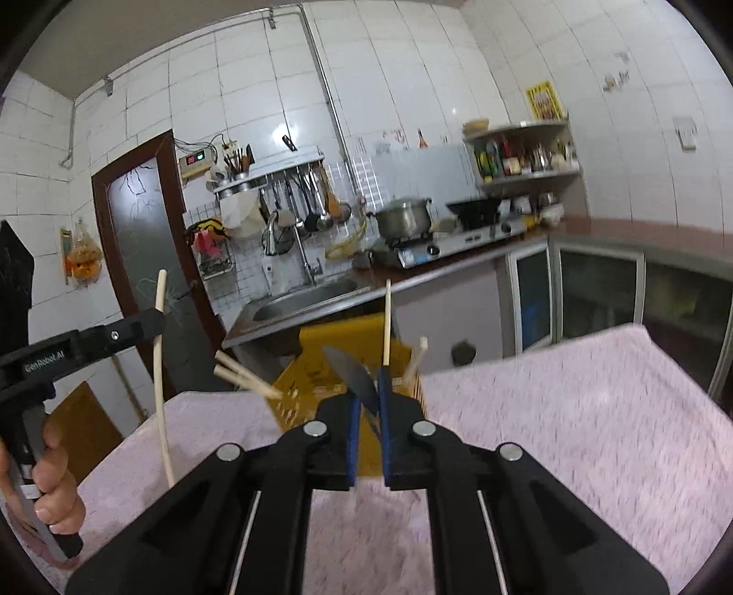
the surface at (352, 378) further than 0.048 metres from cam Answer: yep
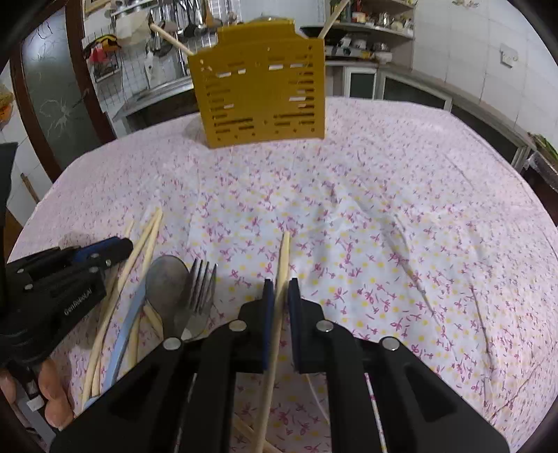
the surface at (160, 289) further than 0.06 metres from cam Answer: yep
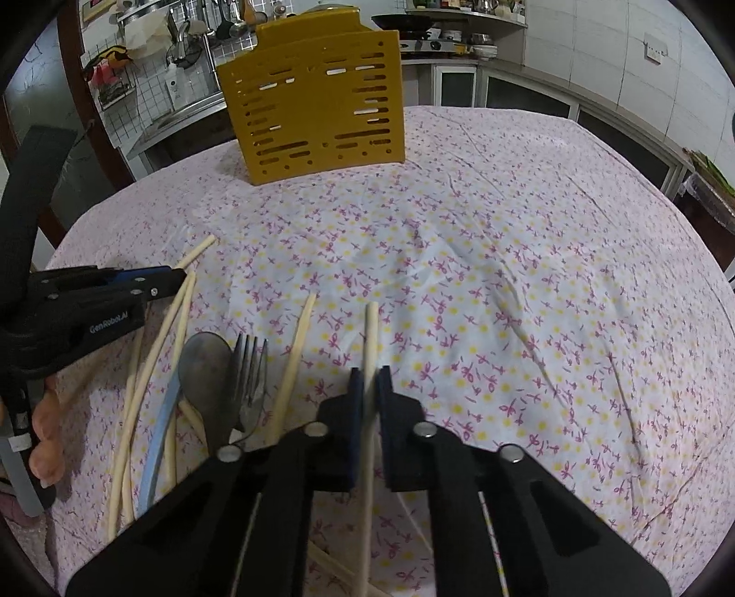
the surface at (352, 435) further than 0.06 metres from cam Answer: yep
